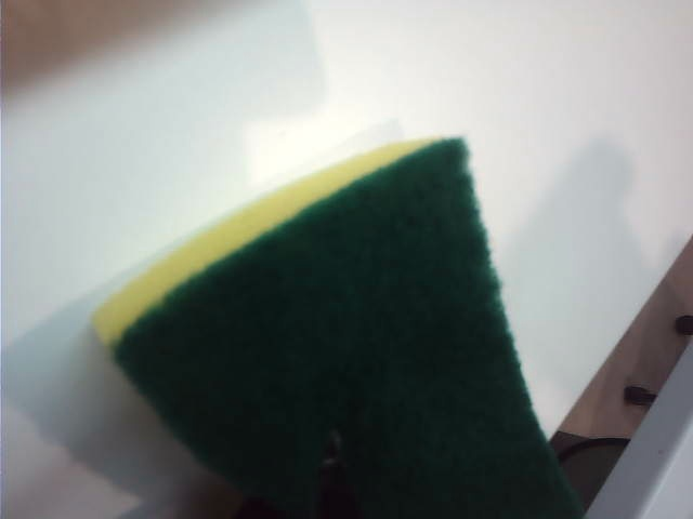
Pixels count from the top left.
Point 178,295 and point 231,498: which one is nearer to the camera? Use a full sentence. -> In the comparison between point 178,295 and point 231,498, the closer to the camera is point 178,295.
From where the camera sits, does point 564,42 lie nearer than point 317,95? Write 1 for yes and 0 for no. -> 0
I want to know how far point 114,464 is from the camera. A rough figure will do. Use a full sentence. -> From the lens, point 114,464 is about 0.09 meters away.
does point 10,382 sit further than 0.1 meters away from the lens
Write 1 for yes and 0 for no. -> 0
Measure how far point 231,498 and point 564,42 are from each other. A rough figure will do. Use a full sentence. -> The distance of point 231,498 from point 564,42 is about 0.15 meters.
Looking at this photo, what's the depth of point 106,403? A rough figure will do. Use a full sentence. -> The z-distance from the camera to point 106,403 is 0.09 meters.
